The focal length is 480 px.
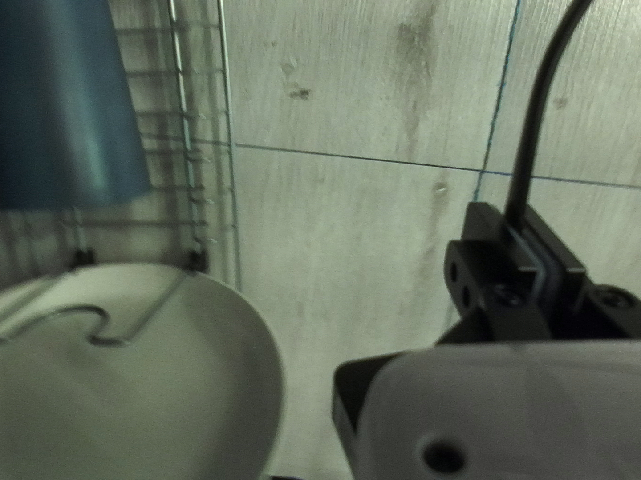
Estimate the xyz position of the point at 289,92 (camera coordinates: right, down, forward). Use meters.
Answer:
(-0.021, -0.101, 0.326)

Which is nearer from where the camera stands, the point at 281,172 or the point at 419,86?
the point at 419,86

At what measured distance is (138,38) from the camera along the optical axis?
1.052 ft

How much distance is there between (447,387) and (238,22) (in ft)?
0.986

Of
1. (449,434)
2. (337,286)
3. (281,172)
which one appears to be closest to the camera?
(449,434)

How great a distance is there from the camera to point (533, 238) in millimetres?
132

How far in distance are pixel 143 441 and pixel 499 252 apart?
0.238 m

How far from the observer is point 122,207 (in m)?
0.359

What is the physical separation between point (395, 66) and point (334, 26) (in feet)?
0.156

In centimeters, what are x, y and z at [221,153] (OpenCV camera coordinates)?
(-7.1, -6.2, 34.2)

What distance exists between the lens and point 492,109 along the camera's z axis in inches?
12.67

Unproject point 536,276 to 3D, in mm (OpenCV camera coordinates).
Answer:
(53, 9, 120)

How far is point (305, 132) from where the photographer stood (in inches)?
13.16

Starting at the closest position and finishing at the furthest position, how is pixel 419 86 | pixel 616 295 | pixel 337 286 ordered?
pixel 616 295 < pixel 419 86 < pixel 337 286

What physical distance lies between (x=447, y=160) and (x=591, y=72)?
0.103 m

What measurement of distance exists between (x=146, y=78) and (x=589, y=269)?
0.343 m

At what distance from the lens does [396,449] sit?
68 mm

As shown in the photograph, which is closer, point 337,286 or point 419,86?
point 419,86

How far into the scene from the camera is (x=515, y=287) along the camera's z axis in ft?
0.388

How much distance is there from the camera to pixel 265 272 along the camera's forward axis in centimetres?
37.0

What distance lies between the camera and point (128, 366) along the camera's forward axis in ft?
1.042

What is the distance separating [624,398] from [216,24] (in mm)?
315
